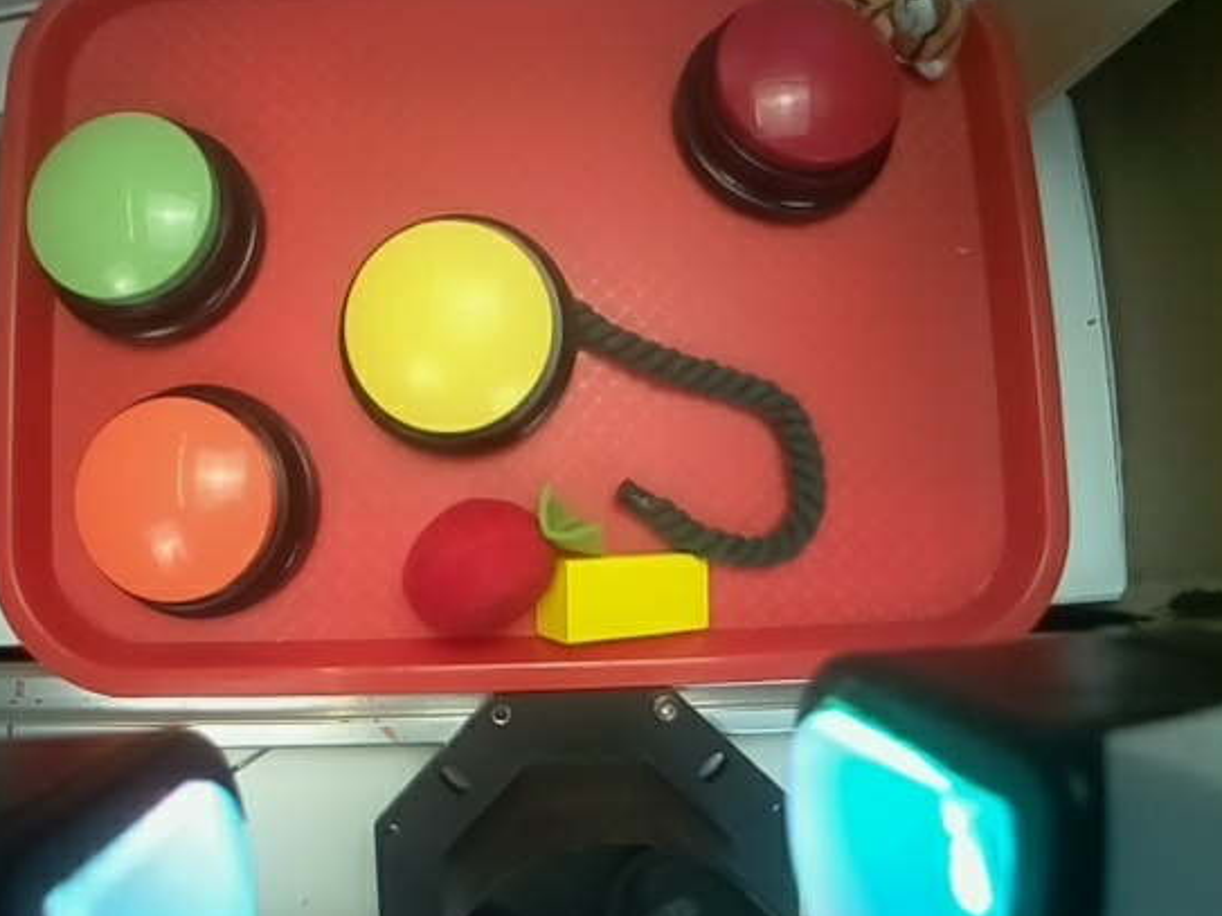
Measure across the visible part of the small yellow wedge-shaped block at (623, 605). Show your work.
Real size ≈ 2.9 cm
Edge pixels: (619, 557), (626, 637)
Apparent size = sqrt((626 - 619)^2 + (637 - 557)^2) = 80 px
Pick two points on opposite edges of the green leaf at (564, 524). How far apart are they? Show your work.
Real size ≈ 2.8 cm
Edge pixels: (538, 504), (603, 554)
Apparent size = sqrt((603 - 538)^2 + (554 - 504)^2) = 82 px
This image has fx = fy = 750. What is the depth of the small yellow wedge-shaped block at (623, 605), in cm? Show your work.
Depth = focal length * real size / apparent size = 750 * 2.9 / 80 = 27.2 cm
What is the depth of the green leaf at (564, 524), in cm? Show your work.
Depth = focal length * real size / apparent size = 750 * 2.8 / 82 = 25.6 cm
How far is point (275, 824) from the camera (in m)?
0.276
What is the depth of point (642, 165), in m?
0.291
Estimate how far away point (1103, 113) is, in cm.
29.1
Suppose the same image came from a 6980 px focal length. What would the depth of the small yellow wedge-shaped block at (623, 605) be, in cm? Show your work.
Depth = focal length * real size / apparent size = 6980 * 2.9 / 80 = 253.0 cm
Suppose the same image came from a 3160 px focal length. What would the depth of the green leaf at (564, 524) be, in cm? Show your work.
Depth = focal length * real size / apparent size = 3160 * 2.8 / 82 = 107.9 cm
